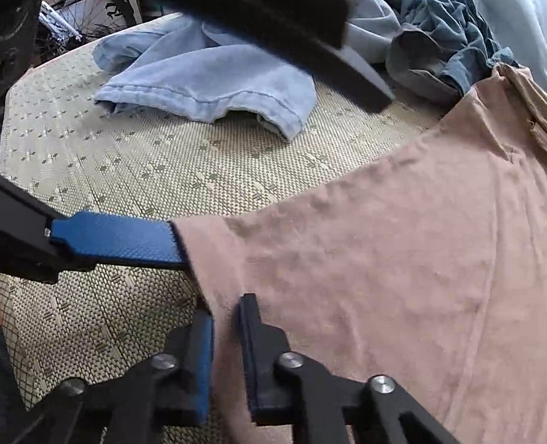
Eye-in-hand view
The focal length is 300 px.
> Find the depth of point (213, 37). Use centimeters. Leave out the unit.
29.0
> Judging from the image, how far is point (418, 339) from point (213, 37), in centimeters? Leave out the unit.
34.1
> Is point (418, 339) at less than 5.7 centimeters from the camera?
Nope
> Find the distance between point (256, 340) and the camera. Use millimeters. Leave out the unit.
91
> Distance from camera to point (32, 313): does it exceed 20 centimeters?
Nope
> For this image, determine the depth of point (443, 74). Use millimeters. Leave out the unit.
228
